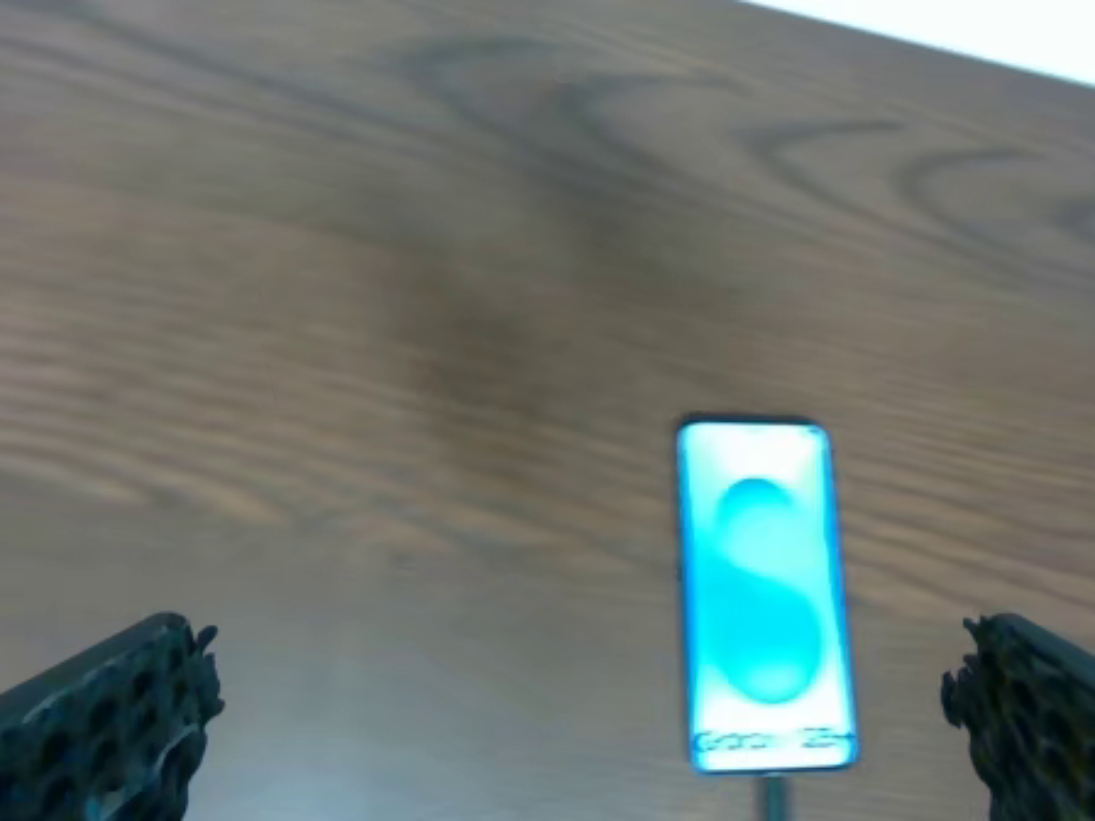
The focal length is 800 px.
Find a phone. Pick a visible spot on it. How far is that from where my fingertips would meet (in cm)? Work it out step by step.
Where the fingertips would meet: at (570, 662), depth ~ 9.5 cm
Phone: at (771, 660), depth ~ 35.5 cm
Ahead = object depth - fingertip depth = 35.5 - 9.5 = 26.0 cm
Right of the fingertips ~ 8.7 cm
Down from the fingertips ~ 9.1 cm
Total distance = sqrt(ahead**2 + right**2 + down**2) = sqrt(26.0**2 + 8.7**2 + 9.1**2) = 28.9 cm
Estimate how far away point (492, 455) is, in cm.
37.1
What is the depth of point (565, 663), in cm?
34.8
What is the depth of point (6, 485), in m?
0.332
